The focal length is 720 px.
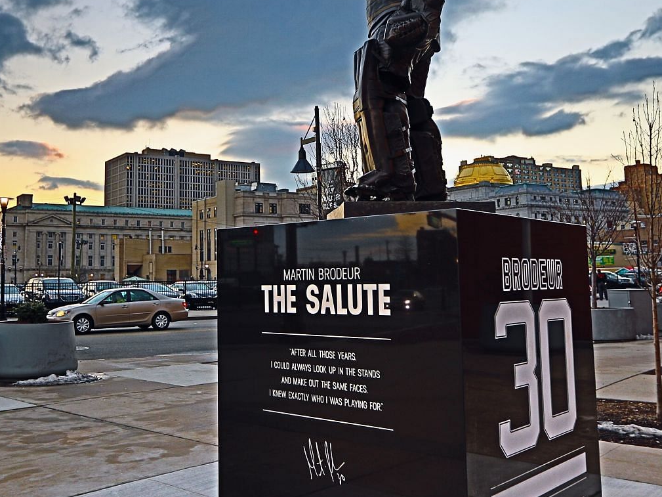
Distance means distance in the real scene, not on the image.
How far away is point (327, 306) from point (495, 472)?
1.16 metres

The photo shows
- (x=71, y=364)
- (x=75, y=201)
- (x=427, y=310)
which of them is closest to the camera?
(x=427, y=310)

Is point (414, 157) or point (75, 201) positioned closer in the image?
point (414, 157)

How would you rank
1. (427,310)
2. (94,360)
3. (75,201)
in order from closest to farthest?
(427,310) → (94,360) → (75,201)

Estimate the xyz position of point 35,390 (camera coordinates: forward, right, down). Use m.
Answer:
(11.55, -4.75, 2.27)

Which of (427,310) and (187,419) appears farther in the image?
(187,419)

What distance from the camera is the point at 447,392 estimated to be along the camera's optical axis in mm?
3408

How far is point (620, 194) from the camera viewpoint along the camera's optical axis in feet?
102

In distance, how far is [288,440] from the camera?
4.07 m

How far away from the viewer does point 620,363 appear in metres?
14.3

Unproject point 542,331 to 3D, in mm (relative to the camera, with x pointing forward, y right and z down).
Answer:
(4099, 1185, 462)

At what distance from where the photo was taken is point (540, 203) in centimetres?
5049

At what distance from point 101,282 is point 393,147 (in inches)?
2414

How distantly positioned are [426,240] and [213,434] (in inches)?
219

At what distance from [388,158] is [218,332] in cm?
177

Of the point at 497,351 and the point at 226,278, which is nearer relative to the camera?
the point at 497,351

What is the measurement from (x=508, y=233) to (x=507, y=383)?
30.9 inches

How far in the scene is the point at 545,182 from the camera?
79443 millimetres

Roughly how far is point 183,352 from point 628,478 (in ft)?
44.4

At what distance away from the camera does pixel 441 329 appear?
3.44 m

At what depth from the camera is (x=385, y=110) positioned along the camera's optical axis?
16.8ft

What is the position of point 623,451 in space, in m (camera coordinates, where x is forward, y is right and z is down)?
(7.26, 2.87, 1.97)

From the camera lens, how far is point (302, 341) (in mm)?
4019
